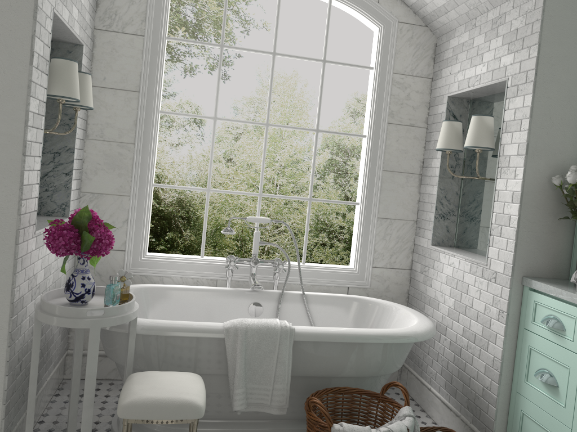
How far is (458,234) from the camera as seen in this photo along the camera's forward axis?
11.9 ft

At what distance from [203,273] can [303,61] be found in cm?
605

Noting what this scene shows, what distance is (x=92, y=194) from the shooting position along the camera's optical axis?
11.3ft

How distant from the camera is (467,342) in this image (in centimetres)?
308

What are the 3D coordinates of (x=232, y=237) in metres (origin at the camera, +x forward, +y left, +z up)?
(8.76, 0.97, -0.75)

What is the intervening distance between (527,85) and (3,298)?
285cm

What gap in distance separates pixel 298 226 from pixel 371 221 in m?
5.17

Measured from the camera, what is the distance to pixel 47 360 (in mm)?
2953

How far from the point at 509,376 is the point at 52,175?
2946 millimetres

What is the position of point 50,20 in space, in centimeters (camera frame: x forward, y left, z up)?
(242, 115, 85)

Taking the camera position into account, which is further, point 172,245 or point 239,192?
point 172,245

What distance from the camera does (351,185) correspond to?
9.11m

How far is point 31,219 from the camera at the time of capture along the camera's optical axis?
2403 millimetres

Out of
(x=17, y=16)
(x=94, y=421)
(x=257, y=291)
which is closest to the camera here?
(x=17, y=16)

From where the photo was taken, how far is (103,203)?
346 cm

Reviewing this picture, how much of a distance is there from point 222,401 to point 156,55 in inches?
90.3

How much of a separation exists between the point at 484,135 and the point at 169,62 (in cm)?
653

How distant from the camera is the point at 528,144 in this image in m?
2.71

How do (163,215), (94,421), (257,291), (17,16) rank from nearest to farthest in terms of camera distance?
1. (17,16)
2. (94,421)
3. (257,291)
4. (163,215)

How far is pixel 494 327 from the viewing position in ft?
9.29

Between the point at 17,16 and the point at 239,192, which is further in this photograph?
the point at 239,192

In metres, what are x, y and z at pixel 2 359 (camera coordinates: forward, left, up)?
(2.26, 1.30, -0.75)

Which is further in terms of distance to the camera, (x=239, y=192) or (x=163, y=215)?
(x=163, y=215)
